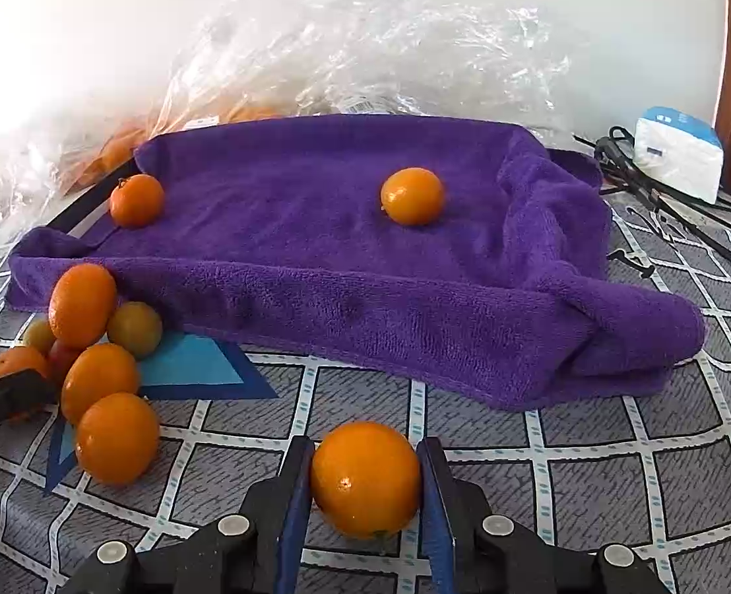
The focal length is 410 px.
[INFO] camera-nearest of the surface at (x=284, y=235) and the surface at (x=283, y=46): The surface at (x=284, y=235)
[INFO] the surface at (x=90, y=191) z distance from camera: 272 mm
[INFO] distance camera to the surface at (x=348, y=87): 342 mm
